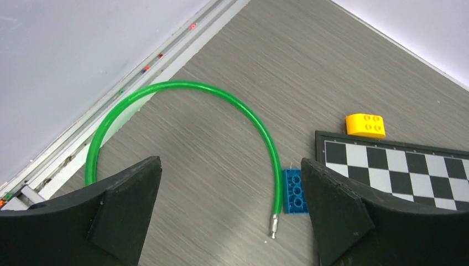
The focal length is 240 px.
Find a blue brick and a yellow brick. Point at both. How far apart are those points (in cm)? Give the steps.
Blue brick: pixel (295, 207), depth ≈ 33.6 cm
Yellow brick: pixel (365, 124), depth ≈ 38.0 cm
Gap across the image ≈ 17.1 cm
Depth gap = 38.0 − 33.6 = 4.4 cm
Total distance = √(gap across the image² + depth gap²) = √(17.1² + 4.4²) = 17.7 cm
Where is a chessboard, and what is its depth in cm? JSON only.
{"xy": [419, 173], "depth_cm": 38.3}
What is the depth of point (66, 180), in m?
0.335
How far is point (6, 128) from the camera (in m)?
0.295
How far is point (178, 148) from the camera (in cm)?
35.9
